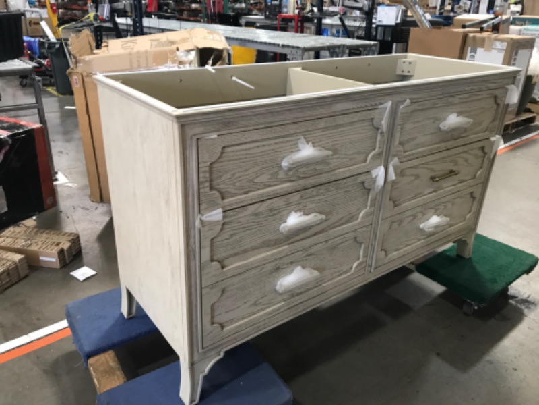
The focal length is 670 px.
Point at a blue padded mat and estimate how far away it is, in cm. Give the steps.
Position in the image: (104, 324)
Edges: (68, 323), (154, 325)
Apparent size = √((154 - 68)² + (325 - 323)²) = 86 px
Physical size ≈ 37.6 cm
Depth = focal length · physical size / apparent size = 670 · 37.6 / 86 = 292.9 cm
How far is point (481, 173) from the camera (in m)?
3.231
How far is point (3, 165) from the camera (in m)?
3.975
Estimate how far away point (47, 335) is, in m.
3.165
